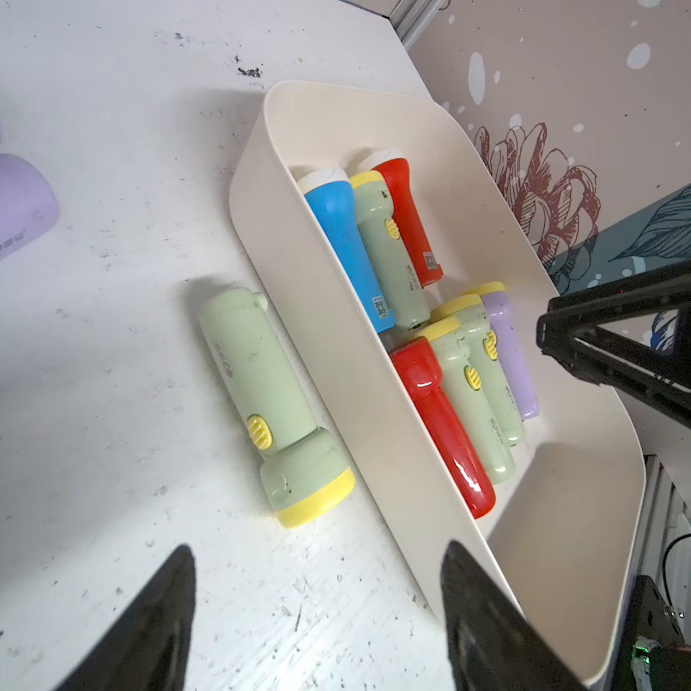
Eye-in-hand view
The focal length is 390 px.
Q1. Is the robot hand farther left than the tray @ 274,252?
A. Yes
B. No
A1. B.

Q2. With this view, which vertical direction should the gripper go to avoid bumping into the tray @ 274,252?
A. up
B. down
A2. B.

Q3. In the frame, are the jaws right or left of the pale green flashlight @ 269,395?
A. left
B. right
A3. B.

